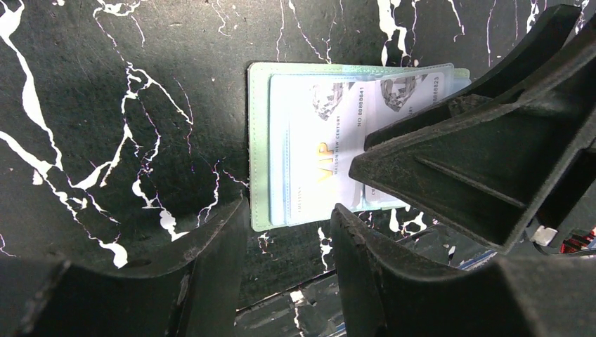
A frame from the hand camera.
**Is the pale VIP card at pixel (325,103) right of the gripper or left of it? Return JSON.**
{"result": "right"}

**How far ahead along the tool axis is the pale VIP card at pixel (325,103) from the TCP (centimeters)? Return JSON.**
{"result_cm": 6.5}

